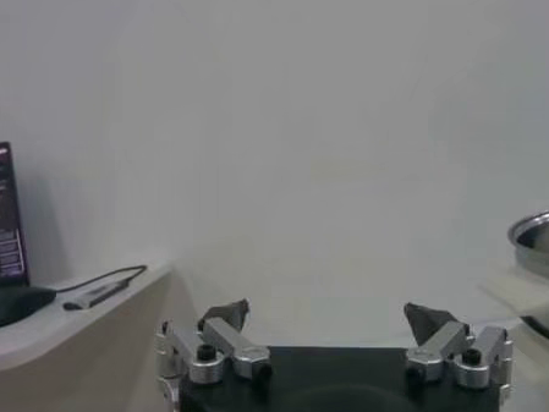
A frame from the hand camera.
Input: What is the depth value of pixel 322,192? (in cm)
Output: 69.5
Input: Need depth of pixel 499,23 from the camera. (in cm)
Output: 61.9
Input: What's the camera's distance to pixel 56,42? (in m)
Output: 0.757
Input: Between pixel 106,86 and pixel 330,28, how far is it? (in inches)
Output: 16.0
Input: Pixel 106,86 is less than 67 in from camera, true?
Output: yes
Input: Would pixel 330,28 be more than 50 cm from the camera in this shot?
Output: yes
